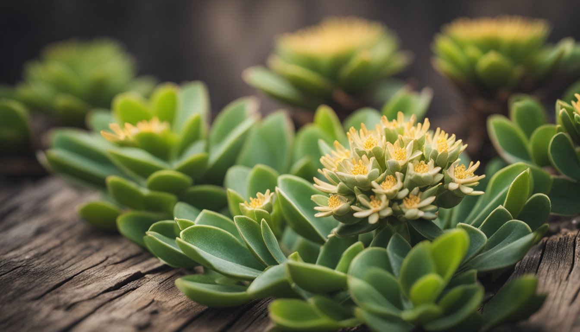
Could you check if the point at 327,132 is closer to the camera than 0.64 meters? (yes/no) yes
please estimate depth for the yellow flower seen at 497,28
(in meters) 0.324
